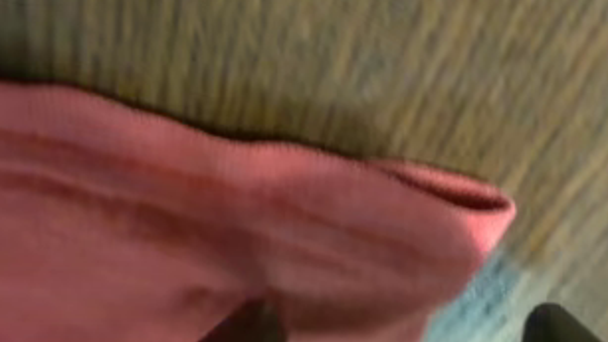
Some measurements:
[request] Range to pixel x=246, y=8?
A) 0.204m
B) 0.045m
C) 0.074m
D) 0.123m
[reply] C)
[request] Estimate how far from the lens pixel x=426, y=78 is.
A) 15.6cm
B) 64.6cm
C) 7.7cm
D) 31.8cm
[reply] C)
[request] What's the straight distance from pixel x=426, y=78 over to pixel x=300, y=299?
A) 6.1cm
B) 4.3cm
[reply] B)
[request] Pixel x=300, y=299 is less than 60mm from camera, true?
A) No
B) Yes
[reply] A)
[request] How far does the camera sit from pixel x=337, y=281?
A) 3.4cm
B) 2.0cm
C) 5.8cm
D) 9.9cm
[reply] D)
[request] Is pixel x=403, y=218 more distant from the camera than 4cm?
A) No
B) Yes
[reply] B)
